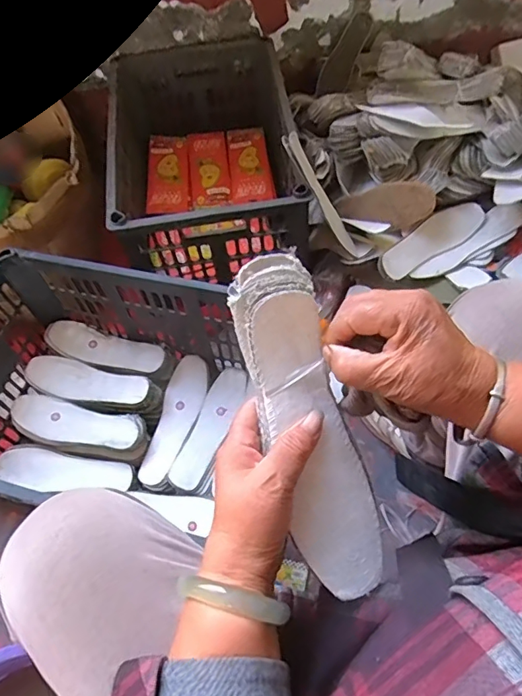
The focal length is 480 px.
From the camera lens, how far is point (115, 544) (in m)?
0.35

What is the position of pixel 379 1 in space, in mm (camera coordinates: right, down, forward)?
(280, -819, 1138)

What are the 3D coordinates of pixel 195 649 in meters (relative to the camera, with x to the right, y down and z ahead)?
(-0.039, 0.177, 0.283)

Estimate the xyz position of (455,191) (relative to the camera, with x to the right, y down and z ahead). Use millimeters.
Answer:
(350, -282, 867)

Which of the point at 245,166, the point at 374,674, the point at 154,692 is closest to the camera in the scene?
the point at 374,674

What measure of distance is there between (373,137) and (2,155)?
0.78 m

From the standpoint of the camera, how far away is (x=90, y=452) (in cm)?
81.1

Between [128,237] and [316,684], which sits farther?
[128,237]

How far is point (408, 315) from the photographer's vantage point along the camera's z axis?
0.962 ft

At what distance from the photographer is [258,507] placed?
0.30 meters

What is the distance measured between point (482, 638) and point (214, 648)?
0.15 meters

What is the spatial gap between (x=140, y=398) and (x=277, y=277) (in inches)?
21.59

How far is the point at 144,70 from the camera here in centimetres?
109.1

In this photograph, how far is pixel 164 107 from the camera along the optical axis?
116.2 cm

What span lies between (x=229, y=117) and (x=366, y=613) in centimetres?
112.4

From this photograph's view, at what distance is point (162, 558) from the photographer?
359 millimetres

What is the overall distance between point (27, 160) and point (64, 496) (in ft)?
3.02

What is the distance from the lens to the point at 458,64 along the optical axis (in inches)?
35.65

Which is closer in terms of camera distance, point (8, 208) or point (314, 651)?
point (314, 651)

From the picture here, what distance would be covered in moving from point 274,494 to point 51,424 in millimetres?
628

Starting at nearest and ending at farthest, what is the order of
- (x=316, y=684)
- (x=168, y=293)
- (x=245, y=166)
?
(x=316, y=684) → (x=168, y=293) → (x=245, y=166)

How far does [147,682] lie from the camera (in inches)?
10.65

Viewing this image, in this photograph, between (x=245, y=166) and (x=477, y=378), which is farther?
(x=245, y=166)
